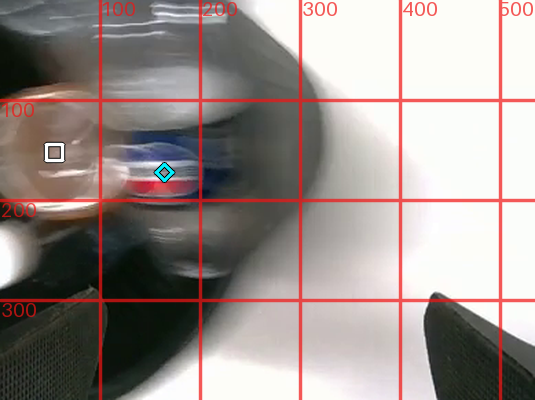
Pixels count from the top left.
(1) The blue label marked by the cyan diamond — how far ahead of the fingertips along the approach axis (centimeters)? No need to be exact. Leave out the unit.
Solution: 9
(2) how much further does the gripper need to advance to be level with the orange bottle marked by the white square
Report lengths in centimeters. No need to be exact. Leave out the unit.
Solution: 12
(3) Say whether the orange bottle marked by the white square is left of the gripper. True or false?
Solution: true
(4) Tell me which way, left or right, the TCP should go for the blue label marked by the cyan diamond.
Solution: left
